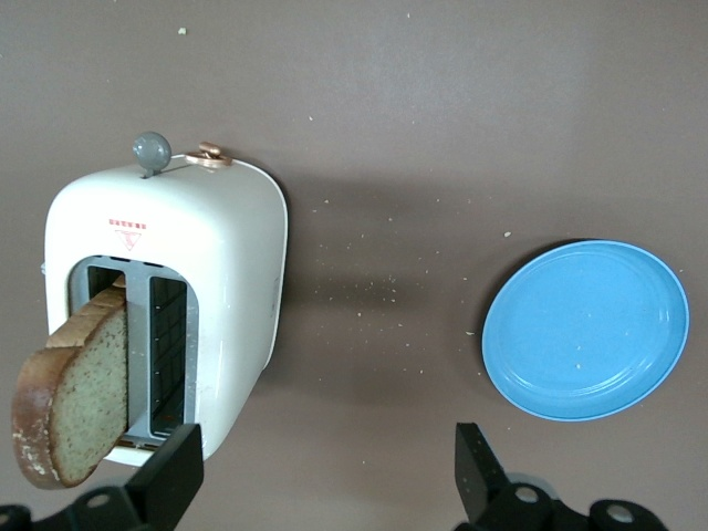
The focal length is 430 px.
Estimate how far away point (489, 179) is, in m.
0.402
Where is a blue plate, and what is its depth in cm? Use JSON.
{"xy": [586, 329], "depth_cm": 43.8}
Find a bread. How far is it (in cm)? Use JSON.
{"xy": [70, 404], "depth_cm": 24.3}
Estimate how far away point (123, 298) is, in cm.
28.8
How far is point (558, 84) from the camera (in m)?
0.373
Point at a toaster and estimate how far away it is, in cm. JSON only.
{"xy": [193, 227], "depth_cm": 26.3}
